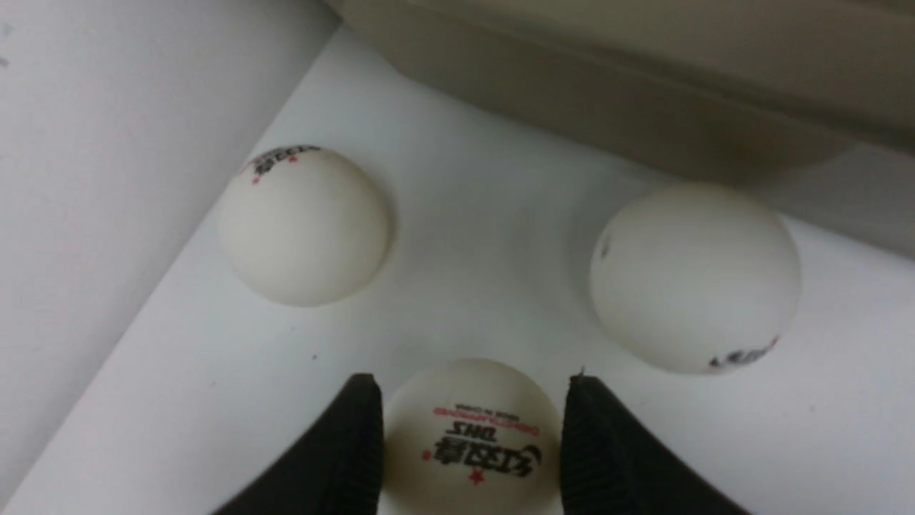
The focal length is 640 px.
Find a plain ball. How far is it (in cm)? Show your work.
Position in the image: (472, 417)
Edge pixels: (385, 437), (560, 437)
Apparent size = 560 − 385 = 175 px
Actual size ≈ 3.1 cm
Depth = focal length × actual size ÷ apparent size = 640 × 3.1 ÷ 175 = 11.3 cm
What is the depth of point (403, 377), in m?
0.162
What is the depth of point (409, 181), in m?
0.185
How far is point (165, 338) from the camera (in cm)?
18.2
